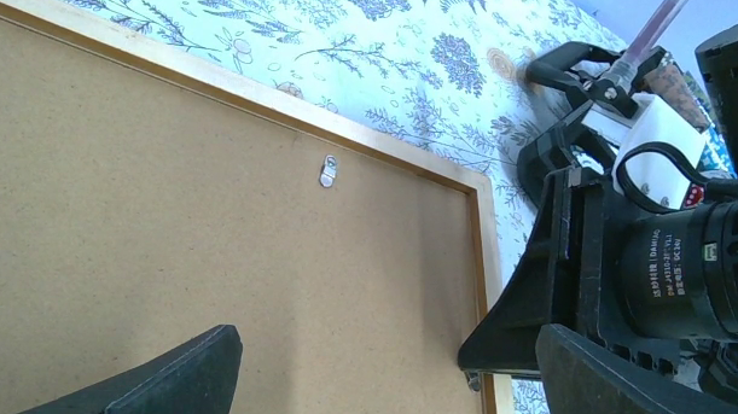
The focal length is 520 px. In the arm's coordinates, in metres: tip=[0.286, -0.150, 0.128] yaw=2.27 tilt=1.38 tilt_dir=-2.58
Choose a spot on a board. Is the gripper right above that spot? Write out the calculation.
Board: at (112, 217)
Going straight down, the gripper lands at: (247, 400)
Offset right in the picture ≈ -0.072 m
Offset up in the picture ≈ 0.071 m
Picture right, in the arm's axes = (cos(yaw), sin(yaw)) = (cos(2.27), sin(2.27)) = (-0.644, 0.765)
Picture up, in the arm's axes = (-sin(yaw), cos(yaw)) = (-0.765, -0.644)
Move = offset right × picture right + offset up × picture up = -0.072 × (-0.644, 0.765) + 0.071 × (-0.765, -0.644) = (-0.008, -0.101) m
Goal = tip + move = (0.286, -0.150) + (-0.008, -0.101) = (0.278, -0.251) m
Distance to move = √((-0.008)² + (-0.101)²) = 0.101 m
Lined up (within 0.02 m)? 0.101 ≥ 0.02, so no
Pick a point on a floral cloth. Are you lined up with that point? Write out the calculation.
Floral cloth: at (401, 47)
Going straight down, the gripper lands at: (247, 400)
Offset right in the picture ≈ 0.081 m
Offset up in the picture ≈ 0.275 m
Picture right, in the arm's axes = (cos(yaw), sin(yaw)) = (cos(2.27), sin(2.27)) = (-0.644, 0.765)
Picture up, in the arm's axes = (-sin(yaw), cos(yaw)) = (-0.765, -0.644)
Move = offset right × picture right + offset up × picture up = 0.081 × (-0.644, 0.765) + 0.275 × (-0.765, -0.644) = (-0.263, -0.115) m
Goal = tip + move = (0.286, -0.150) + (-0.263, -0.115) = (0.023, -0.265) m
Distance to move = √((-0.263)² + (-0.115)²) = 0.287 m
Lined up (within 0.02 m)? 0.287 ≥ 0.02, so no
